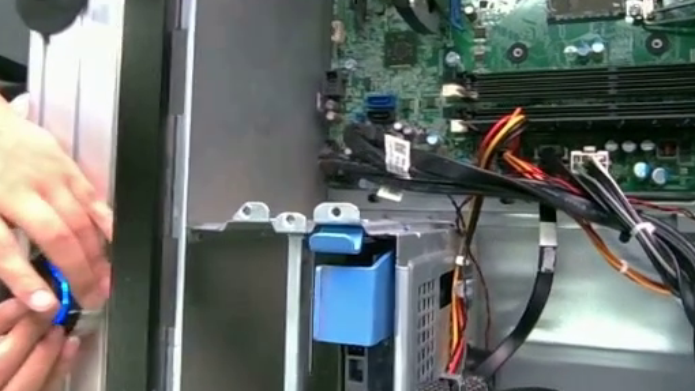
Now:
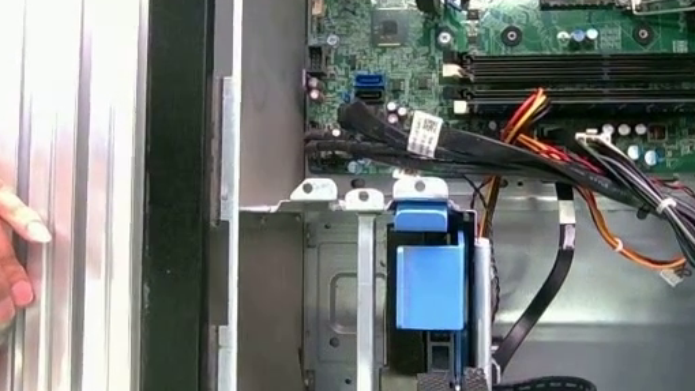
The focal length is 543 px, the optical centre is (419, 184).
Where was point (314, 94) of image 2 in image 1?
[329, 116]
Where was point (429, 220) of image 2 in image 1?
[337, 243]
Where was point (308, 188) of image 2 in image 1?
[247, 211]
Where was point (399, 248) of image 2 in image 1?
[318, 267]
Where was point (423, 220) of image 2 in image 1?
[331, 242]
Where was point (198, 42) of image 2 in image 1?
[154, 88]
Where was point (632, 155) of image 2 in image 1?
[639, 173]
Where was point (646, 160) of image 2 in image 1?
[654, 178]
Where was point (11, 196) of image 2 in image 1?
[101, 204]
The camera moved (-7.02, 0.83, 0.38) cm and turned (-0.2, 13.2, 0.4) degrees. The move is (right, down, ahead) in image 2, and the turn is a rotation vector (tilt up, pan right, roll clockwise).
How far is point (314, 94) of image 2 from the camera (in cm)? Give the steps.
Match in image 1: (329, 116)
Lens distortion: small
Corrected for the turn = (329, 116) rotated by (0.2, -13.2, -0.4) degrees = (192, 110)
Shift in x = 192 - 314 = -122 px
Pixels from centre = 192 - 419 = -227 px
Depth = (focal length * move right - pixels from centre * move ahead) / shift = (543 * (-7.02) - (-227) * 0.38) / (-122) = (-3811.86 - (-86.26)) / (-122) = -3725.6 / (-122) = 30.5 cm
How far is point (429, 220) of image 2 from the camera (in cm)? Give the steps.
Match in image 1: (337, 243)
Lens distortion: small
Corrected for the turn = (337, 243) rotated by (0.2, -13.2, -0.4) degrees = (202, 246)
Shift in x = 202 - 429 = -227 px
Pixels from centre = 202 - 419 = -217 px
Depth = (focal length * move right - pixels from centre * move ahead) / shift = (543 * (-7.02) - (-217) * 0.38) / (-227) = (-3811.86 - (-82.46)) / (-227) = -3729.4 / (-227) = 16.4 cm
